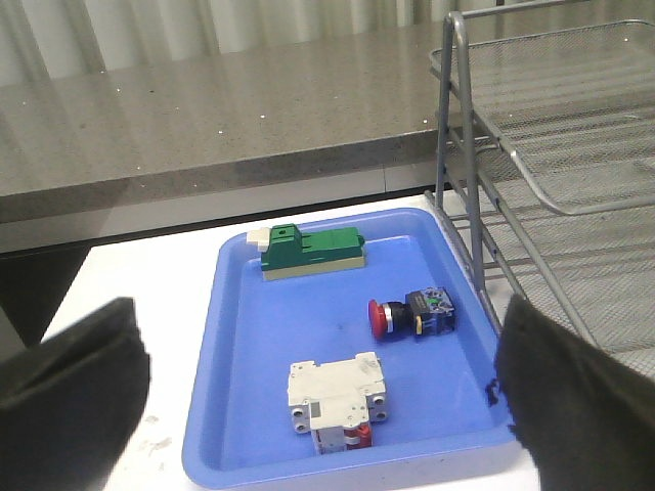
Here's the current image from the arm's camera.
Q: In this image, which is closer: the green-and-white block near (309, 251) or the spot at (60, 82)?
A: The green-and-white block near (309, 251)
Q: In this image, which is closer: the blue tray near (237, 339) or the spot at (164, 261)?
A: The blue tray near (237, 339)
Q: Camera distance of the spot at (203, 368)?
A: 44.2cm
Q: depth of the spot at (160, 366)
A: 49.1cm
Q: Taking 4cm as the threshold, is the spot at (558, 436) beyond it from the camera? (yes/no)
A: Yes
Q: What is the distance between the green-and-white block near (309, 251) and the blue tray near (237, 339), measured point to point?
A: 12.4cm
